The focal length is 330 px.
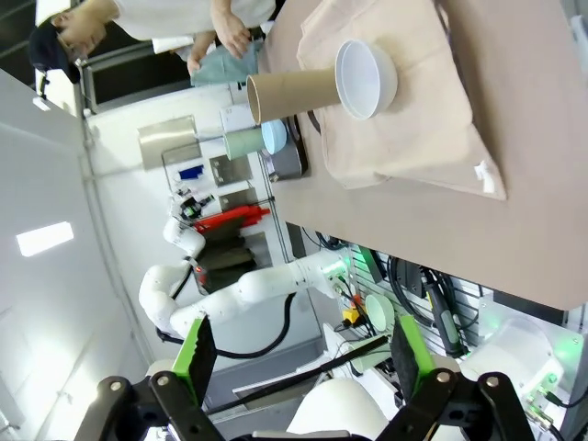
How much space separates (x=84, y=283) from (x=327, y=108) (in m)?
3.140

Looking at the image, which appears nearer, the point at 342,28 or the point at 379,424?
the point at 379,424

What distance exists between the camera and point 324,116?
0.640 m

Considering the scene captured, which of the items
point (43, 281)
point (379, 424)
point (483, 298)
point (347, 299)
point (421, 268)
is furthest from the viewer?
point (43, 281)

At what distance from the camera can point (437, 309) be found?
65.1cm

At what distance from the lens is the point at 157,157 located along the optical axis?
391.4cm

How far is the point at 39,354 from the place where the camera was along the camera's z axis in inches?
64.29

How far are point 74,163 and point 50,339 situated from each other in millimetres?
2160

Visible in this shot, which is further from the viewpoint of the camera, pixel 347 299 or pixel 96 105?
pixel 96 105

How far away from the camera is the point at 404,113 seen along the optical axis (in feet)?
1.375

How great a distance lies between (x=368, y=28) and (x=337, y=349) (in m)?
1.225

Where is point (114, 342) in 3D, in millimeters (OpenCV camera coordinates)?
(-1935, 1243, 3061)

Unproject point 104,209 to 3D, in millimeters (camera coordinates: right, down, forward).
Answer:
(-2405, -212, 3732)

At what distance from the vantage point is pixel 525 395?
36.8 centimetres

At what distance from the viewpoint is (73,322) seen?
2318 millimetres

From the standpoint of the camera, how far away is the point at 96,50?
3535 millimetres

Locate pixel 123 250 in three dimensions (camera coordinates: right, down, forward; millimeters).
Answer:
(-2176, 310, 3845)

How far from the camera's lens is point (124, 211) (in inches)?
150.59

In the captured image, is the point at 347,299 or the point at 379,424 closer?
the point at 379,424

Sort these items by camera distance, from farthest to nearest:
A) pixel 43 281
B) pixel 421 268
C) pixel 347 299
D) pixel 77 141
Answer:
pixel 77 141
pixel 43 281
pixel 347 299
pixel 421 268

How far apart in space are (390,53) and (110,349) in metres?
3.539

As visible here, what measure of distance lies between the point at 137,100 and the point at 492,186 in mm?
4432

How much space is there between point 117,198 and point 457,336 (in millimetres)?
4117
